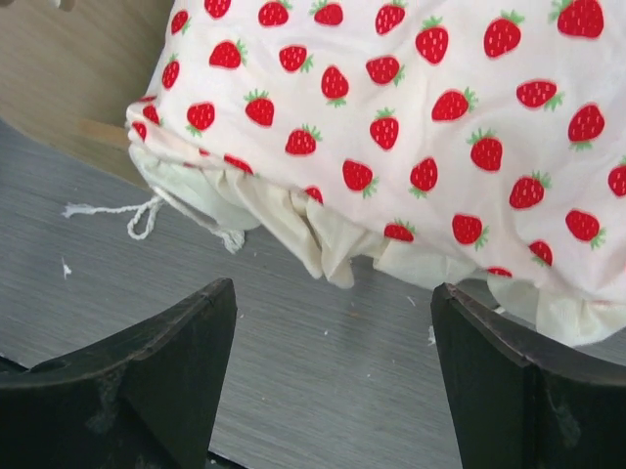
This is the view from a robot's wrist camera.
Is it more than 14 in from the camera to the spot at (213, 179)? no
How far are the spot at (213, 179) and the spot at (292, 218) from each other (inches)? 2.2
How far away does the spot at (64, 378) sit from the point where this was shot (inches)? 2.6
Give me the range from the camera to the spot at (5, 44). I need it in inches. 9.7
I'd like the distance from the camera to the spot at (62, 258). I need it in inches. 17.1
